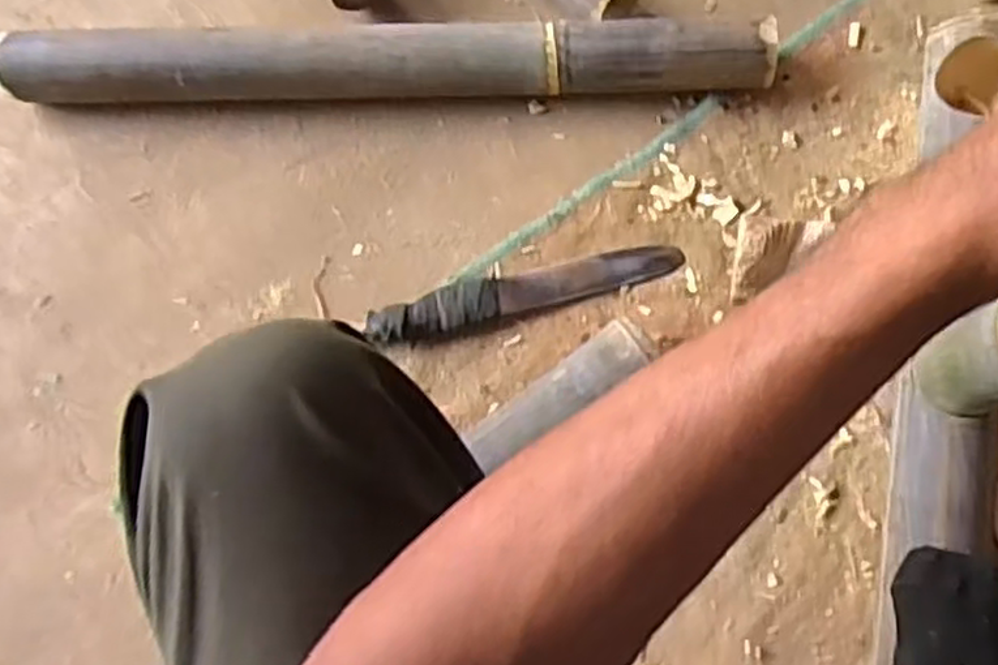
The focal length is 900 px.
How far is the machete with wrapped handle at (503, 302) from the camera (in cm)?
73.8
